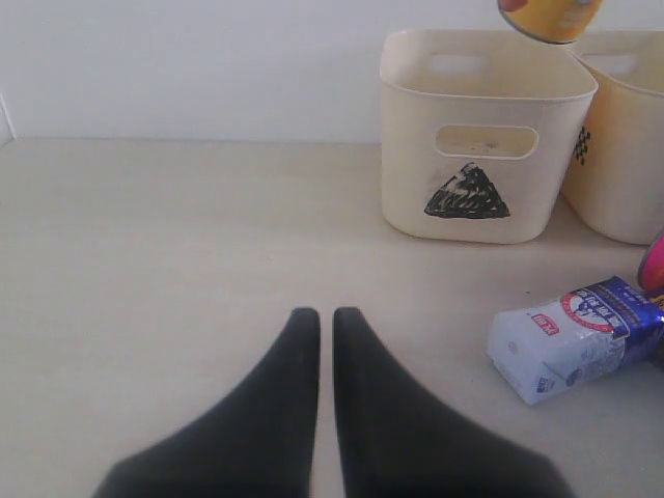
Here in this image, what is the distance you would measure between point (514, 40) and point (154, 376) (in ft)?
1.627

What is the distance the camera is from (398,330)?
1.287 feet

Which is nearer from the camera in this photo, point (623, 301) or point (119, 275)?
point (623, 301)

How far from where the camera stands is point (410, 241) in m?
0.497

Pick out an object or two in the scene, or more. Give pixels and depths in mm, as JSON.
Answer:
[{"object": "table", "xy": [156, 258], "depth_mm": 469}]

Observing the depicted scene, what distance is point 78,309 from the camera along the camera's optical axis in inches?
16.12

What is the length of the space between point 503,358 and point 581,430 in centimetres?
6.0

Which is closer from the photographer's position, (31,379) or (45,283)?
(31,379)

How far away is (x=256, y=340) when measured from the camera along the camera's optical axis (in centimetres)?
38.1

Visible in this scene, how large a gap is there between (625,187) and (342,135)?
344 mm

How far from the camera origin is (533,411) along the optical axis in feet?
1.089

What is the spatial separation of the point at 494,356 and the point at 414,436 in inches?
12.41

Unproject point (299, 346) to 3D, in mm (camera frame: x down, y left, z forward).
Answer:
(22, 6, 95)

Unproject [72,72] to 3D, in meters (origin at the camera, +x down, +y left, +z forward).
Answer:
(-0.197, 0.329, 0.658)

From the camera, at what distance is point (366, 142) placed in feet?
2.261

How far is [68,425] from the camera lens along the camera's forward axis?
1.048ft

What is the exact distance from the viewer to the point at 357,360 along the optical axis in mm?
90

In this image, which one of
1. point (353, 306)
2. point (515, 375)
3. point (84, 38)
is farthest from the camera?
point (84, 38)
